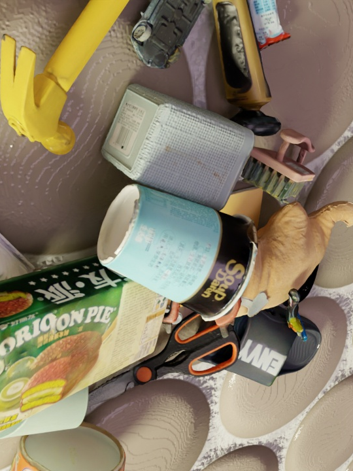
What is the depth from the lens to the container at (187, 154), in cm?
58.8
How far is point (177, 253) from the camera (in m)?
0.503
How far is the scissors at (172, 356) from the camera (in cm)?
74.1
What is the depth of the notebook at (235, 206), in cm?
72.0
